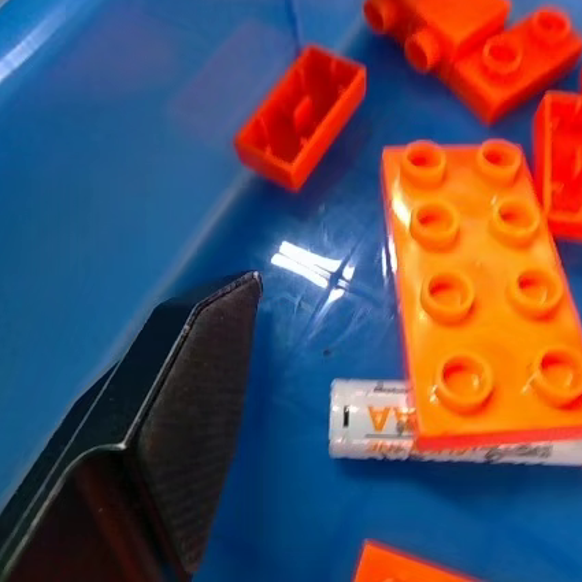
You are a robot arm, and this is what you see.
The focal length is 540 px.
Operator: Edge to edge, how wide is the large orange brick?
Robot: 1.2 inches
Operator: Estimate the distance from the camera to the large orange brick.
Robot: 4.0 inches
